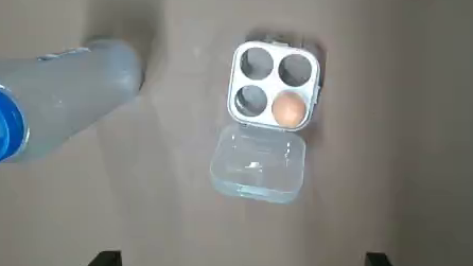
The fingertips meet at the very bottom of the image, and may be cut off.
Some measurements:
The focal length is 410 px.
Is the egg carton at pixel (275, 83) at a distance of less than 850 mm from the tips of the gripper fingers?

Yep

